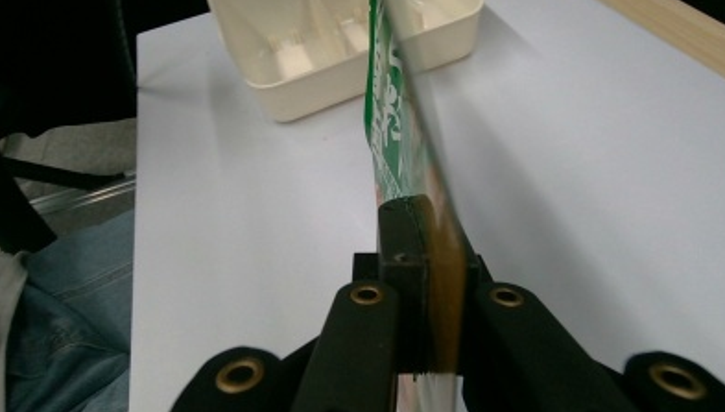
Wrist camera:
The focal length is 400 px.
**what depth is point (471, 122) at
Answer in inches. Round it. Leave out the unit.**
14

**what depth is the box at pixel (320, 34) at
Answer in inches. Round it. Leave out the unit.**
17

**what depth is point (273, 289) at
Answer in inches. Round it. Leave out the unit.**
11

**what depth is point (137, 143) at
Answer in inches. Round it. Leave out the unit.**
16

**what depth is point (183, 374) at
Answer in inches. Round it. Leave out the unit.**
10

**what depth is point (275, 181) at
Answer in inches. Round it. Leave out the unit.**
13

